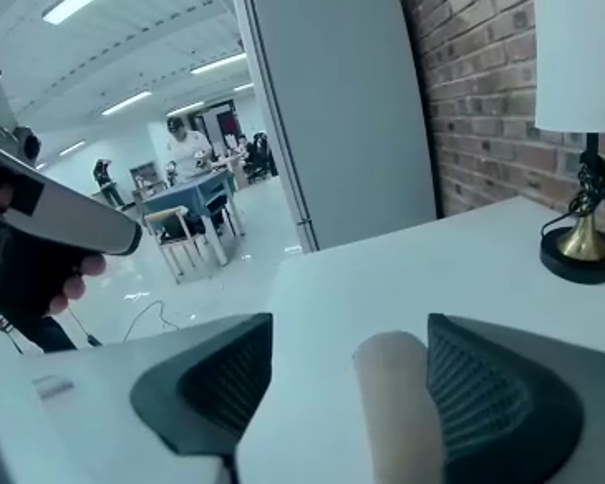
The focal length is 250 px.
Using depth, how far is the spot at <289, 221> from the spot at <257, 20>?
It's about 2.405 m.
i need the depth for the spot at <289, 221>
It's about 2.983 m away.
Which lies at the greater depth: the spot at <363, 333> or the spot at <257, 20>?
The spot at <257, 20> is the more distant one.
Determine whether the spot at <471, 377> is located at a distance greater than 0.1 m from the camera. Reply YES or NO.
NO
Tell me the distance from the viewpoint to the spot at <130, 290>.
Close to 2.500 m.
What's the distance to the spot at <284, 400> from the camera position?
That's 0.282 m.
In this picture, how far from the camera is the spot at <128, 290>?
2.500 m.
